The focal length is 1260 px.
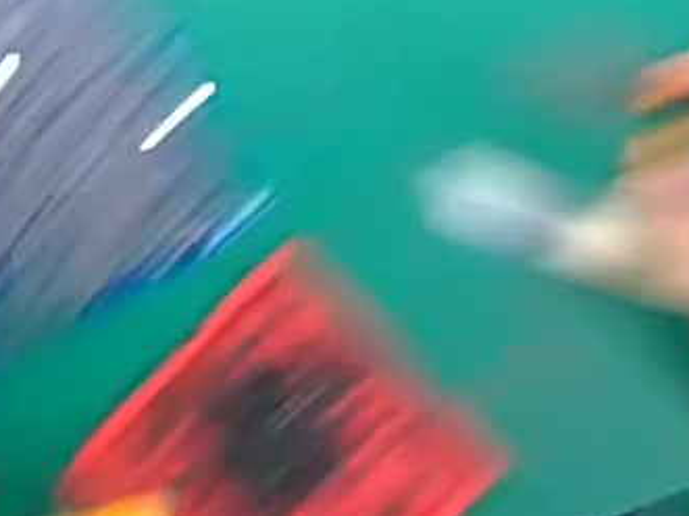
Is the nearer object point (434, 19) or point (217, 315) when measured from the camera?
point (217, 315)

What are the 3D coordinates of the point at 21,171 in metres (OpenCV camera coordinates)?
(-0.102, -0.027, 0.399)

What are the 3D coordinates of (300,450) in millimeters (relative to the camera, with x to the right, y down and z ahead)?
(-14, 62, 405)

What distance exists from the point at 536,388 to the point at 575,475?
33 millimetres

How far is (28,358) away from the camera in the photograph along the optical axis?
1.304 ft

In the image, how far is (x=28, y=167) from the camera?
39.9cm

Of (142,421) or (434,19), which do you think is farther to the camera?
(434,19)

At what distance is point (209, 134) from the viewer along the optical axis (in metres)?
0.403

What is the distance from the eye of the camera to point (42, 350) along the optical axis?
0.398m

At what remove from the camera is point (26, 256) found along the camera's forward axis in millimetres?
398

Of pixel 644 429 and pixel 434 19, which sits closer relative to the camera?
pixel 644 429

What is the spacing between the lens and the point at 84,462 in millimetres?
396

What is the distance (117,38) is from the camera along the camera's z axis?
397 mm

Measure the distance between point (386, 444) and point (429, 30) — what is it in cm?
17.7

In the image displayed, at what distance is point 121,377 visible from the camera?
0.398m

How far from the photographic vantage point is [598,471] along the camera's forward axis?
43.2cm

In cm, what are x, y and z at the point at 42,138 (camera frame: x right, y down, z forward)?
(-9.6, -3.8, 39.9)

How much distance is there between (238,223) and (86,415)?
78 millimetres

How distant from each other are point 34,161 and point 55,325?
0.172 feet

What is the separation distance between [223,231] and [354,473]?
0.290 feet

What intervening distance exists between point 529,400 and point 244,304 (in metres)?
0.111
